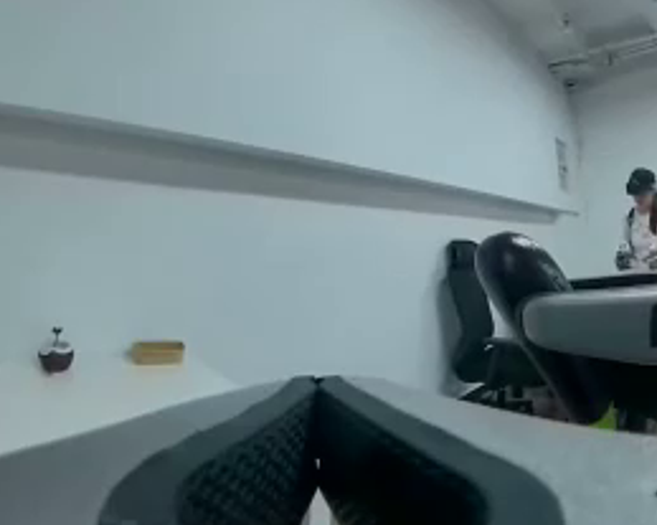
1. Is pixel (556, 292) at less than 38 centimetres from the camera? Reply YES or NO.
YES.
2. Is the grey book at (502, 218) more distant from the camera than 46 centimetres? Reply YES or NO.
I don't see any grey book in this image.
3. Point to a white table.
(102, 407)
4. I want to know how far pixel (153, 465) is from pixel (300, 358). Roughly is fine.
164 centimetres.
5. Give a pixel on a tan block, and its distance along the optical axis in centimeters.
(161, 353), 115 centimetres
